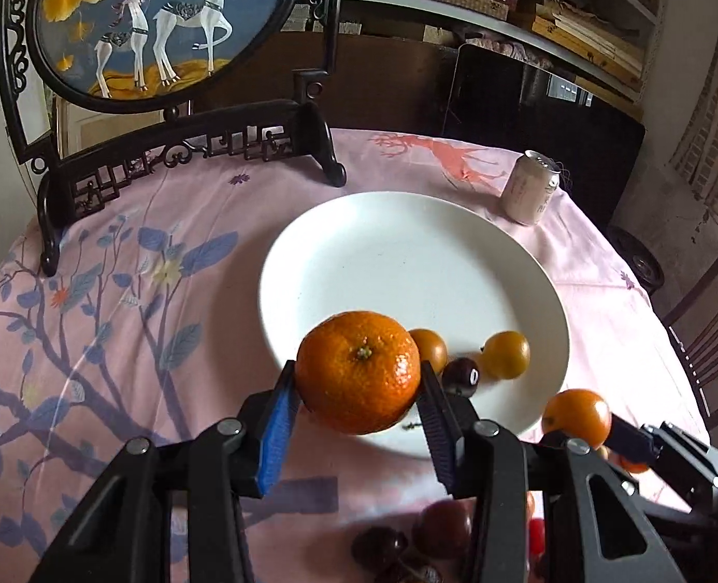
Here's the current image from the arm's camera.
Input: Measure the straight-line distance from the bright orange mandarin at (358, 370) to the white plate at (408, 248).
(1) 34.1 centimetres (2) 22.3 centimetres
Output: 2
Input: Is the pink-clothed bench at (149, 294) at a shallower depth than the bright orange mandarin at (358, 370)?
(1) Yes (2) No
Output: 2
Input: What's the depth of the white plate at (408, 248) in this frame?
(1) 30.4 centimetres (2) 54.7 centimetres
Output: 1
